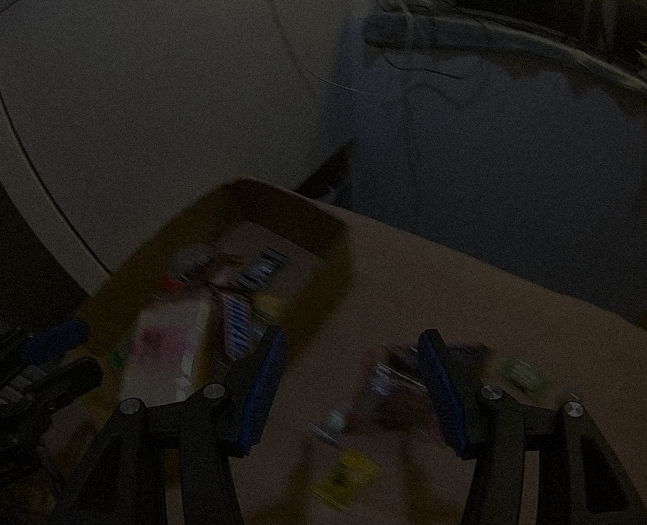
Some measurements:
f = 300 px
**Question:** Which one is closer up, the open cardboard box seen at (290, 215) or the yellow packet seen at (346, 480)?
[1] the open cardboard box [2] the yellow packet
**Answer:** [2] the yellow packet

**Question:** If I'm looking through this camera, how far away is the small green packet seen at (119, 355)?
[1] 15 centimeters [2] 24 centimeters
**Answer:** [2] 24 centimeters

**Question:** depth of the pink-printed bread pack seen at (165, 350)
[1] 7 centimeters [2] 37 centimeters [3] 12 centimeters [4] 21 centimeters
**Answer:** [4] 21 centimeters

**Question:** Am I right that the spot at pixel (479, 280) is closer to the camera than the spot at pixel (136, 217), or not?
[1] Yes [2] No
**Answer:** [1] Yes

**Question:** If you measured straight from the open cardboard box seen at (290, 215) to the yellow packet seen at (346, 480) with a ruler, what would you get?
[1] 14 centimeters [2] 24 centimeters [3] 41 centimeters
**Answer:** [2] 24 centimeters

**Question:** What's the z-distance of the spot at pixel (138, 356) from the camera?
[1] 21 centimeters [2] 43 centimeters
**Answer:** [1] 21 centimeters

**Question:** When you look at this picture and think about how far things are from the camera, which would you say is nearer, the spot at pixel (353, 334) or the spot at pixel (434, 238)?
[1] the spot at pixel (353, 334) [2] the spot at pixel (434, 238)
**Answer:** [1] the spot at pixel (353, 334)

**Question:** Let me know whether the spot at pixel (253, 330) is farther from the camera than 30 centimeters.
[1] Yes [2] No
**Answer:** [2] No

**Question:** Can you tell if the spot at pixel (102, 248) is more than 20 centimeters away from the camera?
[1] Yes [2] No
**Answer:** [1] Yes

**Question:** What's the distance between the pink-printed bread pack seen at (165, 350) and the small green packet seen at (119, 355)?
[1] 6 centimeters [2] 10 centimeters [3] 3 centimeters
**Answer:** [2] 10 centimeters

